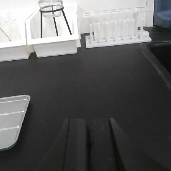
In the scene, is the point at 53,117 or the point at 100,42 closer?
the point at 53,117

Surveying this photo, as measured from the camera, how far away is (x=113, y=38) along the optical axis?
2.180 feet

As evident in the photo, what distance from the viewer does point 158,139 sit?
30.5cm

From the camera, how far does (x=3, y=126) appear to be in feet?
1.18

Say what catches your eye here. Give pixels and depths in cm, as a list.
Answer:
- tabletop (101,83): 45.7 cm
- silver tray (1,134): 34.2 cm

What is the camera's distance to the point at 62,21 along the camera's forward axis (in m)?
0.73

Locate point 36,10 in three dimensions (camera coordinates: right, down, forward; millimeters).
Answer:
(-186, -287, 738)

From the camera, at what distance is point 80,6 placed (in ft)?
2.46

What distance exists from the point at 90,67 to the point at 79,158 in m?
0.46

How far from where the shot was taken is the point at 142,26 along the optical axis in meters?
0.63

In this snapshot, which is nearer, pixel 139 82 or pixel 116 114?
pixel 116 114

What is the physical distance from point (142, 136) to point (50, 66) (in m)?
0.34

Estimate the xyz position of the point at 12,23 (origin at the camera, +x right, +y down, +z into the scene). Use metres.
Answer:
(-0.275, -0.232, 0.728)

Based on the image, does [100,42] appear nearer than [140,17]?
Yes

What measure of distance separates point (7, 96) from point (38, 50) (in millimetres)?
214

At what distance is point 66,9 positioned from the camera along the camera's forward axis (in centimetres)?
74.0

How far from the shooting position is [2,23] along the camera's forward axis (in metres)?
0.71

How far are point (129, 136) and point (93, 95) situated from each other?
13.2cm
